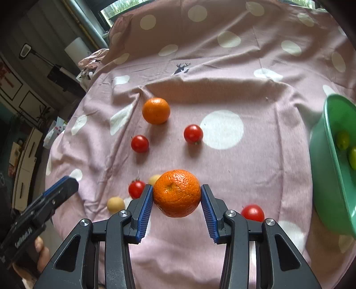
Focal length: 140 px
d(the spot at x=276, y=181, the dotted cloth near x=256, y=169) (cm): 3
the spot at x=244, y=166 to the spot at x=102, y=216 straight line (cm): 22
the dotted cloth near x=256, y=169 depth (from camera) (cm): 16
deeper of the spot at x=209, y=91 and the spot at x=111, y=66: spot at x=111, y=66
the spot at x=226, y=217 distance from viewpoint (cm): 8
the spot at x=244, y=166 depth (cm): 16
lens-to-spot at x=102, y=216 distance (cm): 17
